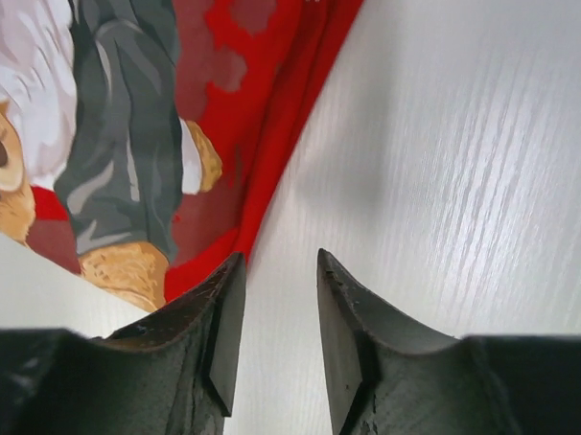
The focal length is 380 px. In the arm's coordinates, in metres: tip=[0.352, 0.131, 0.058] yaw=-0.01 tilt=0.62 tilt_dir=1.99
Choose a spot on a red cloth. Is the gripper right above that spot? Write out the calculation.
Red cloth: at (263, 36)
Going straight down, the gripper lands at: (308, 223)
Gap right in the image ~ -0.013 m
Gap up in the image ~ 0.084 m
Image right, in the arm's axes = (cos(yaw), sin(yaw)) = (cos(-0.01), sin(-0.01)) = (1.000, -0.010)
Image up, in the arm's axes = (-sin(yaw), cos(yaw)) = (0.010, 1.000)
Move = gap right * image right + gap up * image up = -0.013 * (1.000, -0.010) + 0.084 * (0.010, 1.000) = (-0.012, 0.084) m
New position = tip + move = (0.352, 0.131) + (-0.012, 0.084) = (0.340, 0.215) m
Distance to move = sqrt((-0.012)**2 + 0.084**2) = 0.085 m
Lined up (within 0.02 m)? 0.085 >= 0.02, so no
